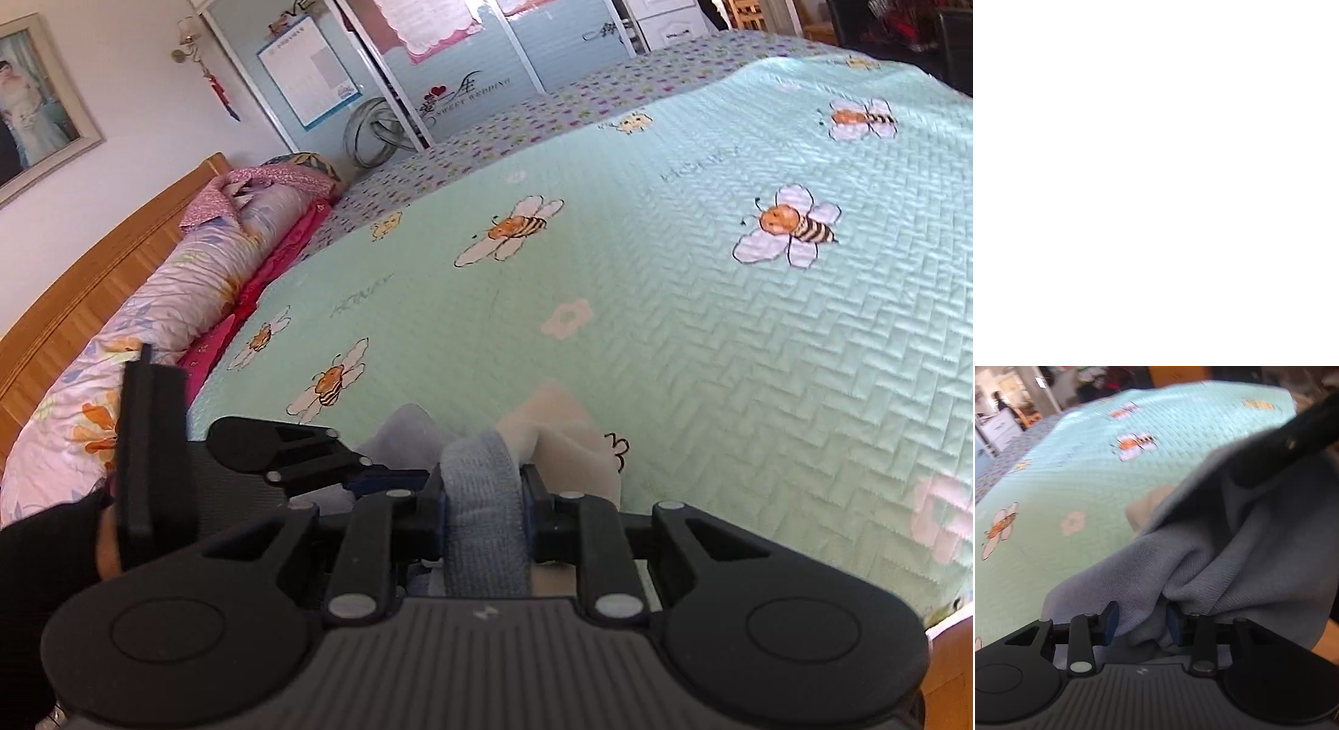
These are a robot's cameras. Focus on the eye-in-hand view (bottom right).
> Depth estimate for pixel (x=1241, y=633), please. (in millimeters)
77 millimeters
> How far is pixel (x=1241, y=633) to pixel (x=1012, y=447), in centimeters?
148.9 centimeters
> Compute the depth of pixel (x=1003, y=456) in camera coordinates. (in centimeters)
96.2 centimeters
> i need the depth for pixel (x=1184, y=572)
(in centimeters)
13.2 centimeters
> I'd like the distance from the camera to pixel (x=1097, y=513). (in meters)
0.306 meters
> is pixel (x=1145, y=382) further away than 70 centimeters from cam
Yes
